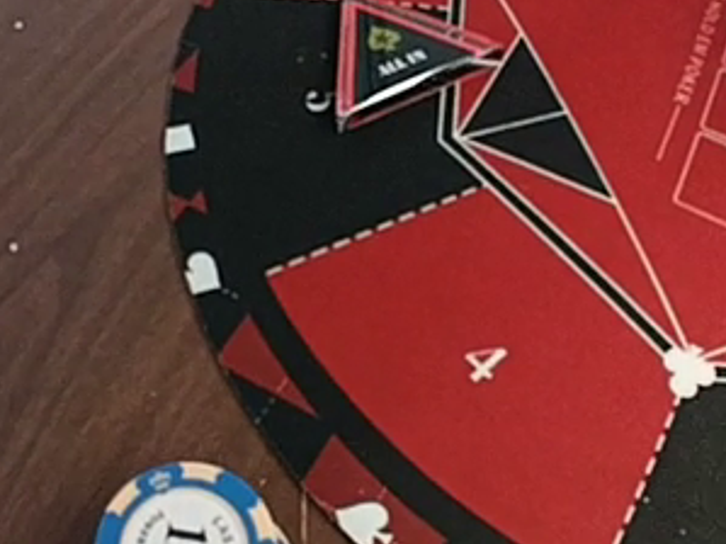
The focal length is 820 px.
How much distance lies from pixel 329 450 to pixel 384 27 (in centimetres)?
16.2

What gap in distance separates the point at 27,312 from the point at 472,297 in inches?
5.66

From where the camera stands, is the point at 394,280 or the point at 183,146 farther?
the point at 183,146

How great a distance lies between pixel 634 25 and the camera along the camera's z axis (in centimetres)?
30.6

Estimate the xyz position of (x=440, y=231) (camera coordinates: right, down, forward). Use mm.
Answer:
(25, -13, 260)

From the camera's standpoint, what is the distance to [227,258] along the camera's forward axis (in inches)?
10.18

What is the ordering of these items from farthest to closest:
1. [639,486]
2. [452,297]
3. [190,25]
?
[190,25] > [452,297] > [639,486]

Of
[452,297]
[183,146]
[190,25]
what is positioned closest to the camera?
[452,297]

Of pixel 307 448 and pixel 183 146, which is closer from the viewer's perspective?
pixel 307 448

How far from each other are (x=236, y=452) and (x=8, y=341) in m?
0.087

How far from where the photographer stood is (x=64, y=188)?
28.0cm

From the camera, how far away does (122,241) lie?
0.267 m

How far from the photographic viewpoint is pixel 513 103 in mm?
287

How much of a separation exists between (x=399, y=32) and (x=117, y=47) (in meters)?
0.116

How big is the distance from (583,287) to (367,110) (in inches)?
3.82

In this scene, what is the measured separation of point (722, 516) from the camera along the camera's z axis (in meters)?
0.208

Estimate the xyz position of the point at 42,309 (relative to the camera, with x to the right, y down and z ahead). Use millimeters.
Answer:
(-105, 13, 255)

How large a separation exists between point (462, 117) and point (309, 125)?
54 mm

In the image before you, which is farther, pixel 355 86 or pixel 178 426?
pixel 355 86

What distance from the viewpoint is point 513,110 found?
0.285m

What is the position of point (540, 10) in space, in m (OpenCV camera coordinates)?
(0.072, -0.103, 0.311)

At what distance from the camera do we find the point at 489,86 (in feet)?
0.956

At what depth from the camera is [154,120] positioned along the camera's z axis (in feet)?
0.966
